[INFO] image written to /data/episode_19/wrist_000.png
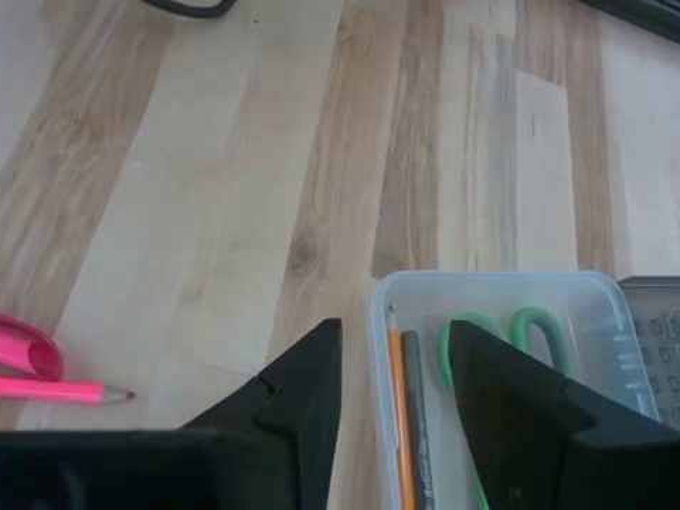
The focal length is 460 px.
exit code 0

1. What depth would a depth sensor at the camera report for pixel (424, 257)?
about 252 mm
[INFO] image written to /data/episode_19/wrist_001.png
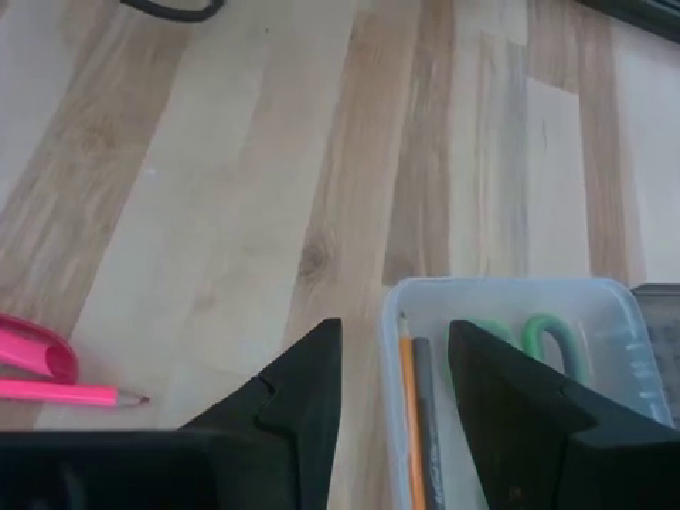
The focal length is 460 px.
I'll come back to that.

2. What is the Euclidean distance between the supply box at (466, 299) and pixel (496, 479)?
about 148 mm
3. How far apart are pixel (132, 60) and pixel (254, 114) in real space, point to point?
about 70 mm
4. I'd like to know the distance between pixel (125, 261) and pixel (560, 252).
about 241 mm
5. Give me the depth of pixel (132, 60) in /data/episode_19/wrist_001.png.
about 252 mm
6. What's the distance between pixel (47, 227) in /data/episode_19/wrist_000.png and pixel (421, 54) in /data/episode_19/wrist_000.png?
about 244 mm
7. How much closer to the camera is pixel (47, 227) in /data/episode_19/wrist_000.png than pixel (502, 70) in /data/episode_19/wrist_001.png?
119 mm
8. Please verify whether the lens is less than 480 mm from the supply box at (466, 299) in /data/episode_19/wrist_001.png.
yes
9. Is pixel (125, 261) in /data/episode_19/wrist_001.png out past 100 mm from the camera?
yes
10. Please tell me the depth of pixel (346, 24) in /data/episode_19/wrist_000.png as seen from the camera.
about 301 mm
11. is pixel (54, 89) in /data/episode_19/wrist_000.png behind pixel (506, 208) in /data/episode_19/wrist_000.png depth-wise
no
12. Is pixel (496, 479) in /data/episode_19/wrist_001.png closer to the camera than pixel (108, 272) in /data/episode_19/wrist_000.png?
yes
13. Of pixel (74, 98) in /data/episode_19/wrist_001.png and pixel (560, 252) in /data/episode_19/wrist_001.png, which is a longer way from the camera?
pixel (560, 252) in /data/episode_19/wrist_001.png
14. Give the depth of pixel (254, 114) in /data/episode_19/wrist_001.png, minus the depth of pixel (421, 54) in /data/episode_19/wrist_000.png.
-50 mm
